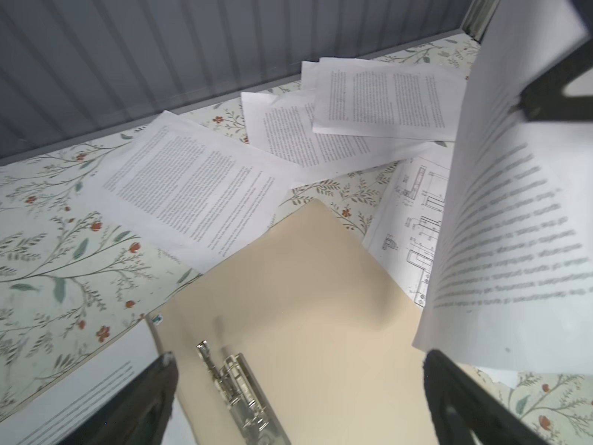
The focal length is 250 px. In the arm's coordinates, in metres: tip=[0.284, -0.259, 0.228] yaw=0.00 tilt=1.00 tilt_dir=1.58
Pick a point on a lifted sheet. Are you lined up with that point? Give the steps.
Lifted sheet: pixel (541, 231)
Spot straight below the gripper: (300, 375)
Gap right in the image ≈ 0.124 m
Gap up in the image ≈ 0.056 m
Image right, in the arm's axes = (cos(yaw), sin(yaw)) = (cos(0.00), sin(0.00)) = (1.000, 0.000)
Image up, in the arm's axes = (-sin(yaw), cos(yaw)) = (0.000, 1.000)
Move = gap right * image right + gap up * image up = 0.124 * (1.000, 0.000) + 0.056 * (0.000, 1.000) = (0.124, 0.056) m
New position = tip + move = (0.284, -0.259) + (0.124, 0.056) = (0.408, -0.203) m
Distance to move = sqrt(0.124^2 + 0.056^2) = 0.136 m
Lined up (within 0.02 m)? 0.136 >= 0.02, so no
